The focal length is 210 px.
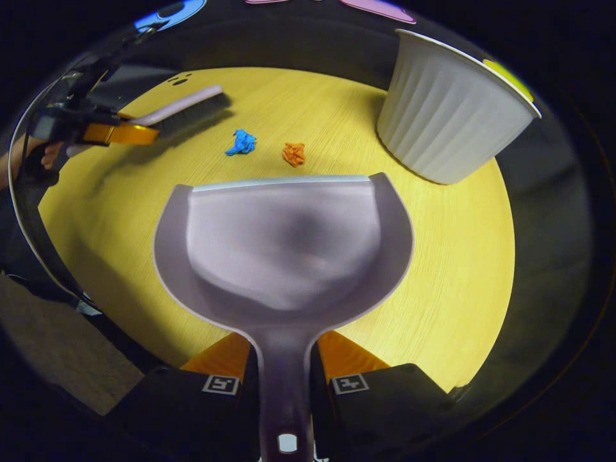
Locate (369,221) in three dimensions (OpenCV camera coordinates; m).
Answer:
(0.059, -0.011, 0.191)

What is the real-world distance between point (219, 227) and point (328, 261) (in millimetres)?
108

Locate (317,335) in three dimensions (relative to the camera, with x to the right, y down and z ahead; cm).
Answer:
(0.8, 7.4, 11.2)

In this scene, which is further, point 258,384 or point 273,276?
point 273,276

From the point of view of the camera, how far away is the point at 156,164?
249 millimetres

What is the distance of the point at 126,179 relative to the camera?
23.5cm

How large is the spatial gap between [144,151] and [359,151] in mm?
377

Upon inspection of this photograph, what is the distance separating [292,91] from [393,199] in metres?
0.358

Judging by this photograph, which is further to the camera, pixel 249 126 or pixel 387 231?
pixel 249 126

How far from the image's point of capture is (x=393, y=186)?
175 mm

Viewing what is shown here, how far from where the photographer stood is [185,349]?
164mm

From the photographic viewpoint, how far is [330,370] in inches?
3.11

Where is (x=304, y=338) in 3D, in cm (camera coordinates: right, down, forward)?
(0.0, 7.6, 11.2)

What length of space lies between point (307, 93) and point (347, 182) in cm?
30.7

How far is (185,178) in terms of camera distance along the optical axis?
0.790 feet

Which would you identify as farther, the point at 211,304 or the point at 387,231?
the point at 387,231

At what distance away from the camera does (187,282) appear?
140 millimetres

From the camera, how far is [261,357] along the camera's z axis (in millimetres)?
92

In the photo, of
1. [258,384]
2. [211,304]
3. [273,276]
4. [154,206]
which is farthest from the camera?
[154,206]

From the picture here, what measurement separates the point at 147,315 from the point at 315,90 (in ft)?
1.760

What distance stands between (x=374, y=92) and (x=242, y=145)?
372 mm

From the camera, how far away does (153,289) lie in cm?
18.4

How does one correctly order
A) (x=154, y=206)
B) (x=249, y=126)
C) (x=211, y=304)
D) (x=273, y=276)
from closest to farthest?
(x=211, y=304), (x=273, y=276), (x=154, y=206), (x=249, y=126)
